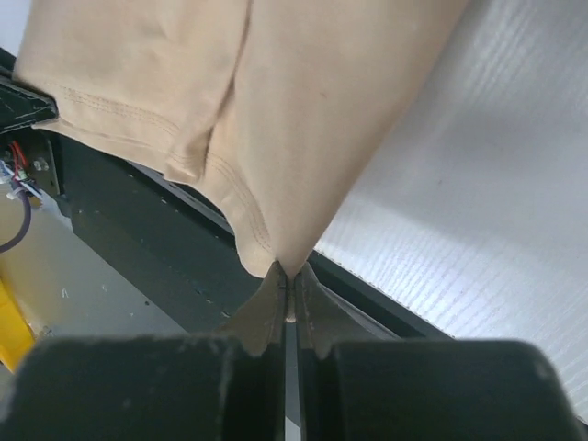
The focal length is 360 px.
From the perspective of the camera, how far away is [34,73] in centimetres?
21.7

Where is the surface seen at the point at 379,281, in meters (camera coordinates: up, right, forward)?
(-0.030, 0.045, 0.191)

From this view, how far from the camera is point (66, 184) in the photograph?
0.35 m

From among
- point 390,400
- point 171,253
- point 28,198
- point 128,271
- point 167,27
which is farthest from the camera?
point 28,198

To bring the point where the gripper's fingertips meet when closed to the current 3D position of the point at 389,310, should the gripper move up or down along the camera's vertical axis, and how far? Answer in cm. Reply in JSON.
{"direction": "down", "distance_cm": 2.9}

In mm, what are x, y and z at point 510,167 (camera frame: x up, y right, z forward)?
(22, 81, 134)

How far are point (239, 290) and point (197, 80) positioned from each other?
14.4 centimetres

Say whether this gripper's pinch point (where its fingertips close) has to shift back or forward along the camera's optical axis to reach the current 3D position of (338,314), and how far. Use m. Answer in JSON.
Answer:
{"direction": "back", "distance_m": 0.060}

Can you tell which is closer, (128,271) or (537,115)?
(537,115)

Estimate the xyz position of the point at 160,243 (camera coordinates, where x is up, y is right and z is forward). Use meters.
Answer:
(-0.015, -0.111, 0.295)

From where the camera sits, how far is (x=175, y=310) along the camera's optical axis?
32.4 cm

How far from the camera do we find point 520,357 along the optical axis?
1.28 inches

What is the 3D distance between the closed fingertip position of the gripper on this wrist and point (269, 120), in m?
0.06

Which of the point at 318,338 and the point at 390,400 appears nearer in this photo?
the point at 390,400

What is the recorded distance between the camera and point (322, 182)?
0.466 feet

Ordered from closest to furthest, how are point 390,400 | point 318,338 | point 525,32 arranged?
point 390,400, point 318,338, point 525,32

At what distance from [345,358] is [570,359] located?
0.553ft

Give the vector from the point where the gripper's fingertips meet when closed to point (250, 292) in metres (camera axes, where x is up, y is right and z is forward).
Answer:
(-0.030, -0.030, 0.105)

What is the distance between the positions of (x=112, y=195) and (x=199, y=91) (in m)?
0.17

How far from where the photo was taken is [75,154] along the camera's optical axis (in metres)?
0.32

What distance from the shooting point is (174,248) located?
0.29 meters

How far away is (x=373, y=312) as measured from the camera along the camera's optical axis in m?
0.20

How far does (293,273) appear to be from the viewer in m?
0.13

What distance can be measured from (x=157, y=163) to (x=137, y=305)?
20.4 cm

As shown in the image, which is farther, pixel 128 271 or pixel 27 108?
pixel 128 271

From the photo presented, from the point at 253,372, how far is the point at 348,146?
0.11 meters
